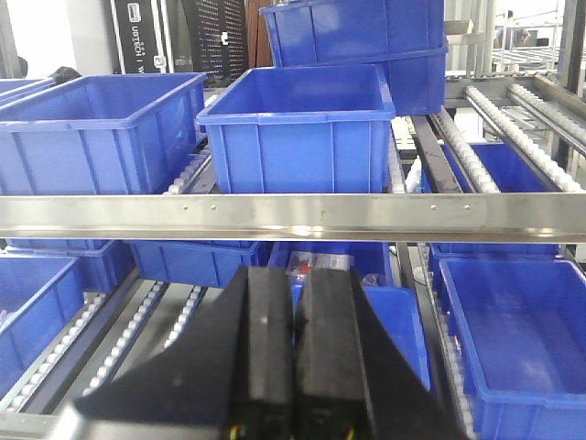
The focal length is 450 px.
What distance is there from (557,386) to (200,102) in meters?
1.11

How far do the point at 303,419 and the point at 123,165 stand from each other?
86.3cm

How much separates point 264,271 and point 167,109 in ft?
3.20

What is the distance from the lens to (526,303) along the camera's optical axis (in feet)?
4.18

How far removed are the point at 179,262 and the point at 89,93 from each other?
53.8 centimetres

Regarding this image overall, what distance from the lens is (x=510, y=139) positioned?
1099 millimetres

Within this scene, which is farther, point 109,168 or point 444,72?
point 444,72

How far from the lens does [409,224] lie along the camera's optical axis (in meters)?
0.78

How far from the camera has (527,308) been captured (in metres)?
1.27

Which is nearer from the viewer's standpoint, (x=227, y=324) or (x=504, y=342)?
(x=227, y=324)

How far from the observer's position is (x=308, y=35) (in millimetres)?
1268

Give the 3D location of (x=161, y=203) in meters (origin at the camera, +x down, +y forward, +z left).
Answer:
(0.007, 0.832, 0.222)

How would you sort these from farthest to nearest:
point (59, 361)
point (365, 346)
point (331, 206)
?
point (59, 361) > point (331, 206) > point (365, 346)

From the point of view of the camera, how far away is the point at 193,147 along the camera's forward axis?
1.17 m

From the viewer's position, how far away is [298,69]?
1258 millimetres

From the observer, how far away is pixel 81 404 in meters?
0.06

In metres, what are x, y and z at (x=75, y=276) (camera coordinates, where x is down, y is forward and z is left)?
(0.212, 1.267, 0.575)

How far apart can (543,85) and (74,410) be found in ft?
6.05

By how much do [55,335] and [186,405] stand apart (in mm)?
1287

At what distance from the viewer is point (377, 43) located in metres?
1.25

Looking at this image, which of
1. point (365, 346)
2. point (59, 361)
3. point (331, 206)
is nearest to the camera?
point (365, 346)

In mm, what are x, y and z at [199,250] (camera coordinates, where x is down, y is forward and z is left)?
(147, 1313, 242)

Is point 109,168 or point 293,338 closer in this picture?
point 293,338
